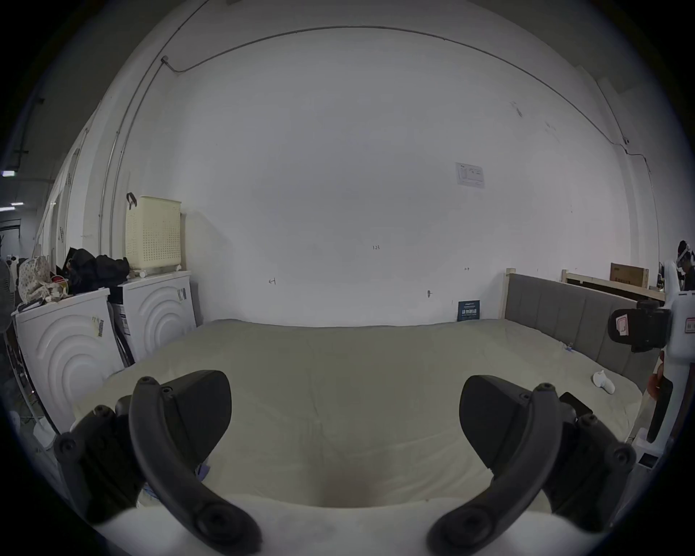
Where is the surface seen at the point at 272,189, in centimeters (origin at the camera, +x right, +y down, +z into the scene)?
(-47.9, -57.2, 117.6)

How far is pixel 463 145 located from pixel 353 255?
1129mm

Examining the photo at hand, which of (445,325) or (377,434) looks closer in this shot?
(377,434)

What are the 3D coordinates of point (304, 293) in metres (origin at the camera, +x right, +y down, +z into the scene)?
(-0.269, 0.087, 1.251)

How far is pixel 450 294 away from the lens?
48.98 inches

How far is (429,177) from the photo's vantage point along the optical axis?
45.37 inches

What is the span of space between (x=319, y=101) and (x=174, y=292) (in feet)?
5.23

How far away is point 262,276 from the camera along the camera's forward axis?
49.08 inches

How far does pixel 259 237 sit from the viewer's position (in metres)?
1.22

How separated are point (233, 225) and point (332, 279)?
2.501 ft

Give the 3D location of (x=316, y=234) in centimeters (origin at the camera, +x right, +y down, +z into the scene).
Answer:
(-19.2, -26.6, 120.9)

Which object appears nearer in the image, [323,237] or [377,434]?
[377,434]

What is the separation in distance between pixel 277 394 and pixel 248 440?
7.86 inches

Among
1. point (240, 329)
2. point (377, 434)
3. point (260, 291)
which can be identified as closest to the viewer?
point (377, 434)

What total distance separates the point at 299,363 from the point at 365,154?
1224 millimetres

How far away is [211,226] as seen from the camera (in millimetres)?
1211

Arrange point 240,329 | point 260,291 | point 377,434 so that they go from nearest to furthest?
point 377,434 < point 240,329 < point 260,291

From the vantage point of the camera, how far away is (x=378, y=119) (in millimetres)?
1103

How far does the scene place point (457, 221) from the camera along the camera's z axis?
118.4 cm

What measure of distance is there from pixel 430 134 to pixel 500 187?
0.63 m

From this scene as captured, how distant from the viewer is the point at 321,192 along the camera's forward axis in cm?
117.7

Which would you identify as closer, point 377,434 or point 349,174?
point 377,434

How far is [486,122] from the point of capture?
42.00 inches
